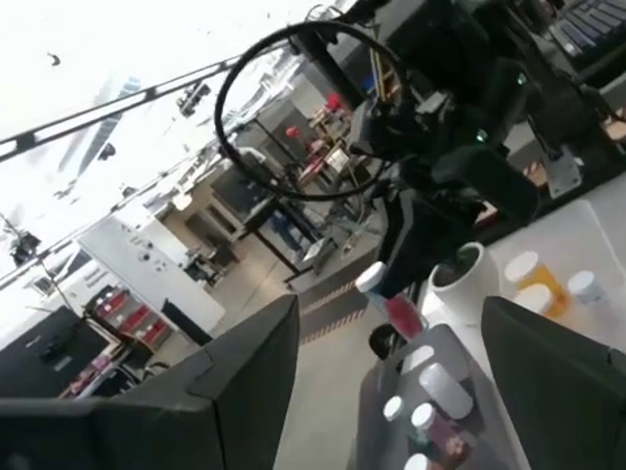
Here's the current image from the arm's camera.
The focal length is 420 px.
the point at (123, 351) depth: 3.23 m
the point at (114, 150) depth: 5.07 m
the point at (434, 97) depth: 0.31 m
